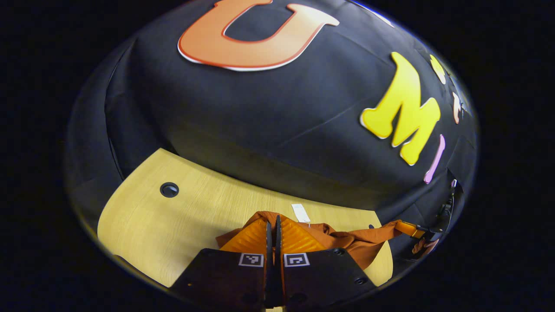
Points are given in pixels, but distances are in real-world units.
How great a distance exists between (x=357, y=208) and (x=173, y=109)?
89.7cm

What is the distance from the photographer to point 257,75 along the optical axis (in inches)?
8.86

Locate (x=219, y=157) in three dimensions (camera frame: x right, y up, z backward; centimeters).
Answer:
(-17.0, 0.5, -38.4)

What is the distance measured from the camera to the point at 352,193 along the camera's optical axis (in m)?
0.499

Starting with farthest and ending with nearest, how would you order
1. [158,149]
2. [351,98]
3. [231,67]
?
[158,149]
[351,98]
[231,67]

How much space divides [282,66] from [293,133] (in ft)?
0.577

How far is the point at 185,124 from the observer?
29.9 cm

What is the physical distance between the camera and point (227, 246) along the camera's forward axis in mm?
76

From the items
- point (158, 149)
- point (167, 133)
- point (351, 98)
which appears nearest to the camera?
point (351, 98)

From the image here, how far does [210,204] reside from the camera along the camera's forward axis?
35.3cm

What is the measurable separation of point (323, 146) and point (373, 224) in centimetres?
65.2

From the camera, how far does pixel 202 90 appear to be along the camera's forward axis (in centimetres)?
24.1

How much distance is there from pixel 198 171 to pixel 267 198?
0.268 m

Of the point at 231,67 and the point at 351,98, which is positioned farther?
the point at 351,98

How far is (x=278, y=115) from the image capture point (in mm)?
294

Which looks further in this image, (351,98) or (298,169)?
(298,169)

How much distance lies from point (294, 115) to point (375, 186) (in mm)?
483

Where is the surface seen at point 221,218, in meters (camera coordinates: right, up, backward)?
(-0.155, -0.188, -0.330)

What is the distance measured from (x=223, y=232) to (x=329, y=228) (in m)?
0.349

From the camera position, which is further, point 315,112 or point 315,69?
point 315,112

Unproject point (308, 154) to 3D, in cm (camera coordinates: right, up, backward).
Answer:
(8.3, 1.4, -36.8)

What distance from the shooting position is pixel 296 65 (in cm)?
20.6

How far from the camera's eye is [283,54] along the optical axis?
190 millimetres
